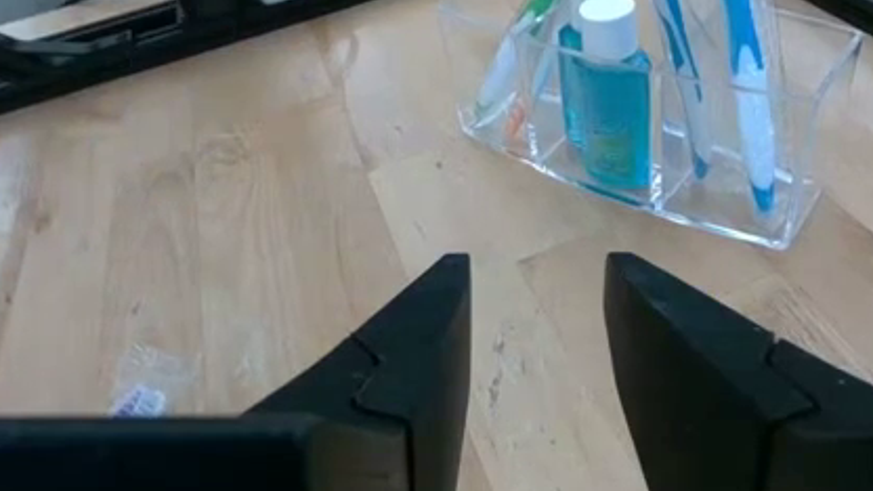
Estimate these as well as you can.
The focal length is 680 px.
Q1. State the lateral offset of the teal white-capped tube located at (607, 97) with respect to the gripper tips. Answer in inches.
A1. The left-right offset of the teal white-capped tube located at (607, 97) with respect to the end effector is 1.9 inches to the right.

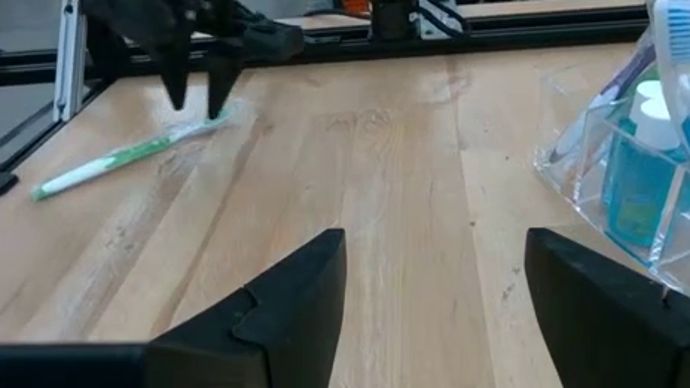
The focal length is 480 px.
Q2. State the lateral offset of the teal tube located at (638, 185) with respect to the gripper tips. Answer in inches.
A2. The left-right offset of the teal tube located at (638, 185) with respect to the end effector is 5.3 inches to the right.

